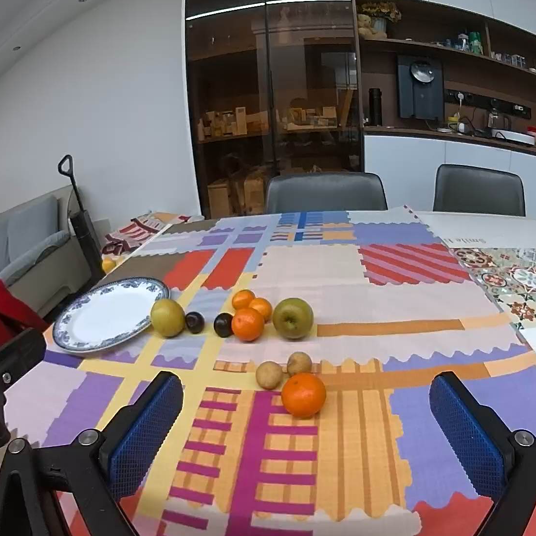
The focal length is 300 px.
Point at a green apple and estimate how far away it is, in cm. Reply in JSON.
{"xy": [292, 318], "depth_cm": 34.0}
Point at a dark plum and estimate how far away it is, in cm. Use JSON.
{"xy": [194, 323], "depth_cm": 36.7}
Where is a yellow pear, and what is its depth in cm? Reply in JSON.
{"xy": [167, 318], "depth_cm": 35.1}
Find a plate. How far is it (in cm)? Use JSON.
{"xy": [107, 319], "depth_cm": 40.0}
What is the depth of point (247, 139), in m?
1.445
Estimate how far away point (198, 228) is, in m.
0.791
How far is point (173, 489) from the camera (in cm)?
18.6
